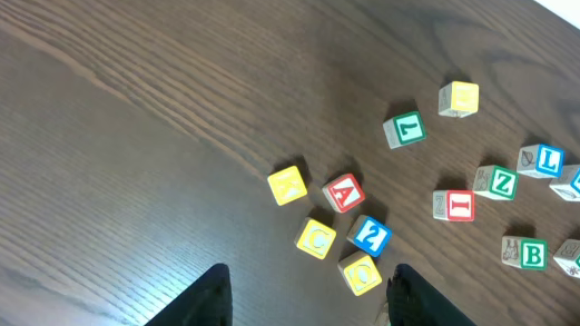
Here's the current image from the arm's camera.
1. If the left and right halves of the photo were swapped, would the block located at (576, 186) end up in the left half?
Yes.
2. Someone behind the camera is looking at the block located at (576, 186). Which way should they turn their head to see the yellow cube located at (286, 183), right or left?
Left.
